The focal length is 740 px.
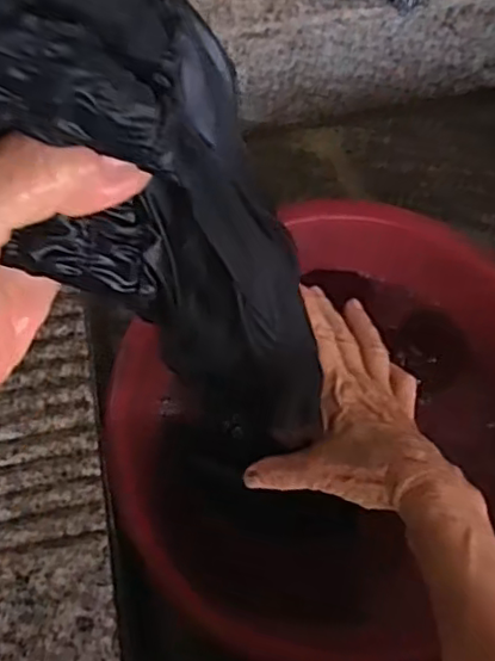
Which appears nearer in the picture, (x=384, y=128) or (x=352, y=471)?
(x=352, y=471)

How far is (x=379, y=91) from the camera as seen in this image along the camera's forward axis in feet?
2.574

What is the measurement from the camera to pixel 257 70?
720mm

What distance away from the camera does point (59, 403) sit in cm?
55.7

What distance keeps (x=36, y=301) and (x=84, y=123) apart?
85 mm

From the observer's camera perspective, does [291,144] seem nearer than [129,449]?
No

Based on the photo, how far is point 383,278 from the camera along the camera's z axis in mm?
681

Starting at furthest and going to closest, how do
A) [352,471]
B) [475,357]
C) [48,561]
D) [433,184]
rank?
1. [433,184]
2. [475,357]
3. [48,561]
4. [352,471]

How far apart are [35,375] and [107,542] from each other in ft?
0.469

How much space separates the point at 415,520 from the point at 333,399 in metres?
0.083

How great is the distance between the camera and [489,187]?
2.564 ft

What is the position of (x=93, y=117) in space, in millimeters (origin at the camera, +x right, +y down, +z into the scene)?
(-31, -43, 152)

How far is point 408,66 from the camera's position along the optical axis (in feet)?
2.494

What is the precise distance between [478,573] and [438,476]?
0.056 meters

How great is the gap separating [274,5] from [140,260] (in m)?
0.475

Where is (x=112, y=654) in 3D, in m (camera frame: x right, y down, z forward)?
(-0.086, 0.207, 0.469)

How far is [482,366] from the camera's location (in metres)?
0.655

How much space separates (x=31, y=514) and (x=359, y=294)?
1.135ft

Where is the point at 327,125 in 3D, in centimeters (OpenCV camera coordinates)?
(8.7, -22.2, 81.1)

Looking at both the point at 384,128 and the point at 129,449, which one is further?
the point at 384,128

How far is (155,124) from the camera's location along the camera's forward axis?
15.7 cm

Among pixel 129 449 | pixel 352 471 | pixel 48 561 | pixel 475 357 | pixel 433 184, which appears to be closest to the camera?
pixel 352 471

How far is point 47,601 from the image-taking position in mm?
485
